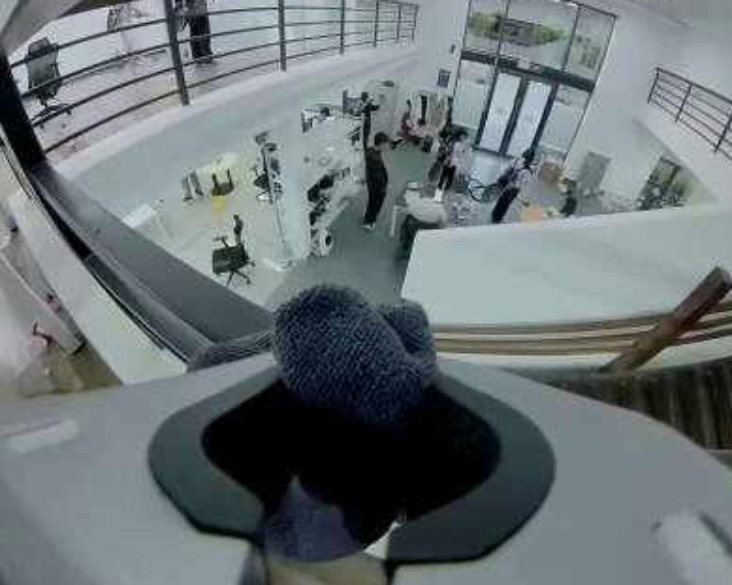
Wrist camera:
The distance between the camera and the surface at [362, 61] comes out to three hundred three centimetres.
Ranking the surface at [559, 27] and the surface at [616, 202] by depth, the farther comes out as the surface at [616, 202].
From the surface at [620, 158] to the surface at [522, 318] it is six hundred seventy-seven centimetres.
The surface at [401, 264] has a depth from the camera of four hundred thirty-four centimetres.
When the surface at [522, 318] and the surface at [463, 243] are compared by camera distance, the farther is the surface at [522, 318].
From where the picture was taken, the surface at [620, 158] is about five hundred twelve centimetres away.
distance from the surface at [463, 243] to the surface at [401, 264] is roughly two hundred fifty-seven centimetres
